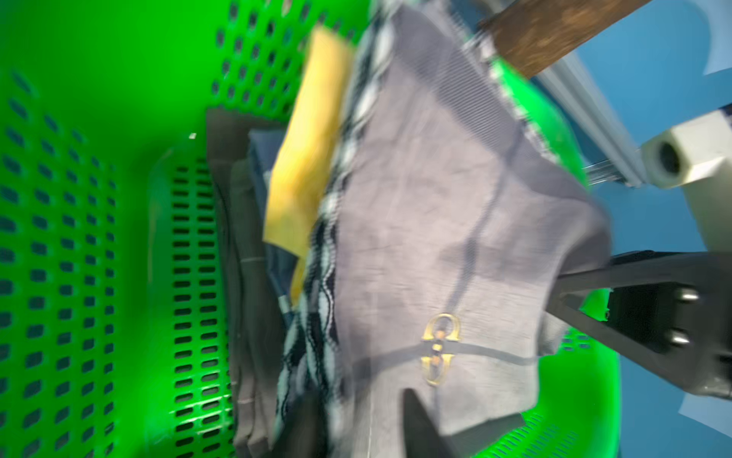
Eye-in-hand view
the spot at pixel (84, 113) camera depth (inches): 4.5
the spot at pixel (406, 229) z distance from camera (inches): 5.2
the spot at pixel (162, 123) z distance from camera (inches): 5.9
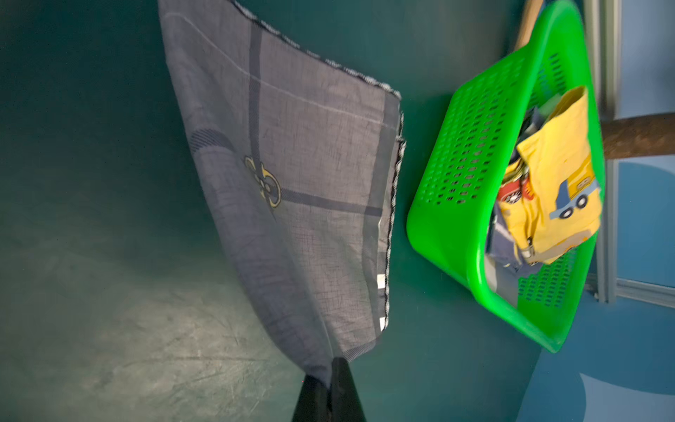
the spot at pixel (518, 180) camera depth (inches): 9.9
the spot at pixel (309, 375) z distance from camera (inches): 3.2
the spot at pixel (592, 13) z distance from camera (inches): 13.2
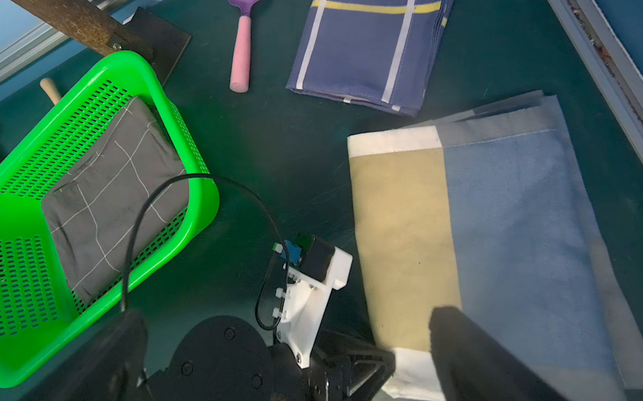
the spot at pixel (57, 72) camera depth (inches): 19.9
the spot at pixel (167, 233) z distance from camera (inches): 15.8
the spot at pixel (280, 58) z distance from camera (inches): 15.5
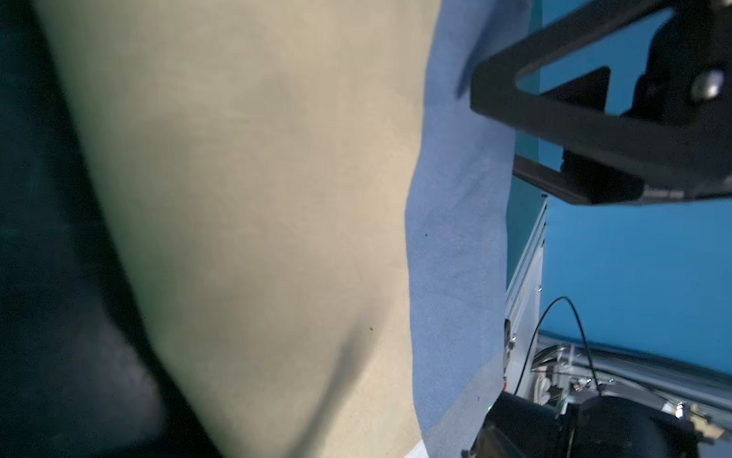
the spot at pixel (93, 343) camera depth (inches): 2.3
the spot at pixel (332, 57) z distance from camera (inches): 3.0
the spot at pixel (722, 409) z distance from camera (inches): 19.1
